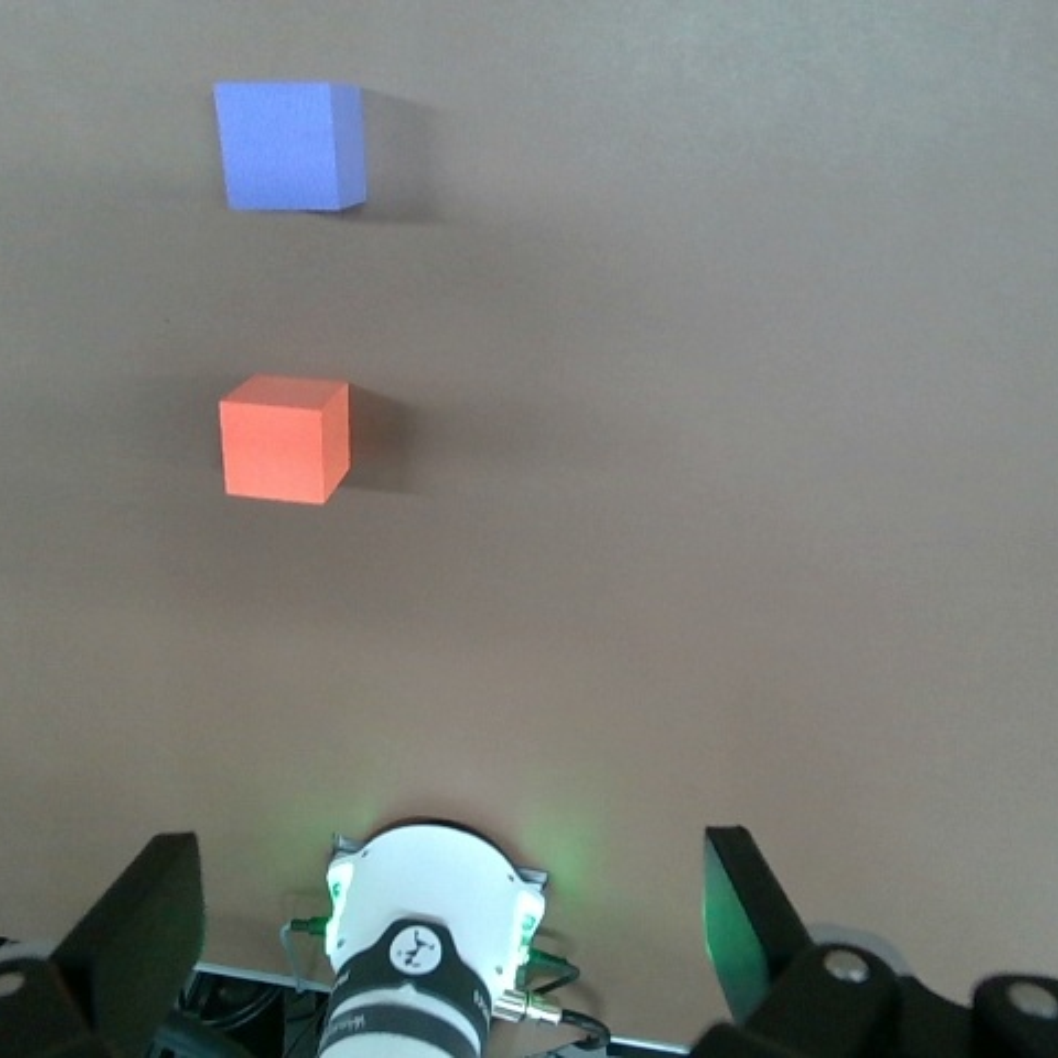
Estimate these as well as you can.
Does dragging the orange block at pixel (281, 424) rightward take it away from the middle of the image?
no
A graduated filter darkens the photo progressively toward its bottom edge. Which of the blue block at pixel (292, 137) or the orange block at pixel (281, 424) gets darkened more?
the orange block
